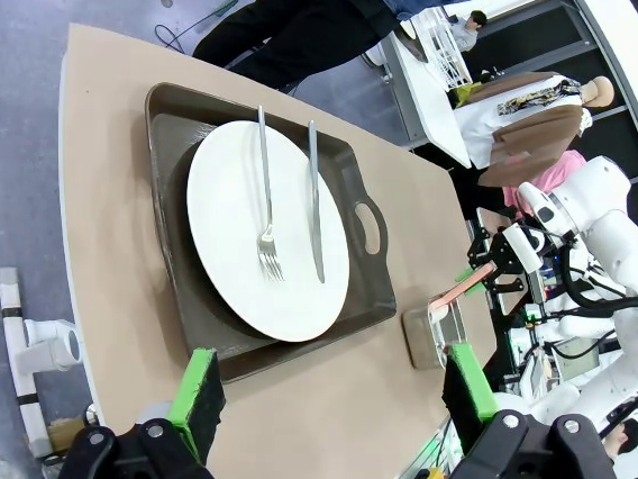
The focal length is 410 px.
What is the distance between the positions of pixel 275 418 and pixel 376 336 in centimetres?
25.0

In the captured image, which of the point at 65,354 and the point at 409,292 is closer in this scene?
the point at 409,292

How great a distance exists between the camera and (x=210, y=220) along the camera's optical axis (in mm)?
380

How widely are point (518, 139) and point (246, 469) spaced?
197.3 cm

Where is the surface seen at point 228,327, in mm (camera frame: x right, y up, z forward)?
(-87, -85, 381)

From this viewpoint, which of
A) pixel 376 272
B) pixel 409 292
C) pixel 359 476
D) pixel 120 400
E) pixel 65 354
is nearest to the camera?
pixel 120 400

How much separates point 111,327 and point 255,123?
0.283 metres

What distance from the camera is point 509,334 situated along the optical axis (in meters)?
1.986

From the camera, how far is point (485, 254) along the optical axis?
0.664 meters

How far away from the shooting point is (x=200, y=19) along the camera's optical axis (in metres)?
1.792

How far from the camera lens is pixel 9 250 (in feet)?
2.972

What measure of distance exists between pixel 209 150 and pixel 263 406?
263 mm

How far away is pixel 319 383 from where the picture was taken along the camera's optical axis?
46.2cm

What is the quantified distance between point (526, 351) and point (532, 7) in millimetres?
3812

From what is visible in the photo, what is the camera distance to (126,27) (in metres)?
1.413

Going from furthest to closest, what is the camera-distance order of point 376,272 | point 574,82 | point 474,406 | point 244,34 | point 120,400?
point 574,82, point 244,34, point 376,272, point 120,400, point 474,406

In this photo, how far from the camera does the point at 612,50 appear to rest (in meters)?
3.147

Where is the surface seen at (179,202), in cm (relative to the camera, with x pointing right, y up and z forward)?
(-13.4, 3.5, 37.5)

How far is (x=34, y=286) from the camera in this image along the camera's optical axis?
3.091 ft

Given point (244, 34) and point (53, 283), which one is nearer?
point (53, 283)

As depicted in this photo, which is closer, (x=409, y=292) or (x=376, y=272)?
(x=376, y=272)

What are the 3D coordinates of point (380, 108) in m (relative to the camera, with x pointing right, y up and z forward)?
(0.488, 1.052, 3.140)

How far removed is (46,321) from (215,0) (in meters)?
1.840
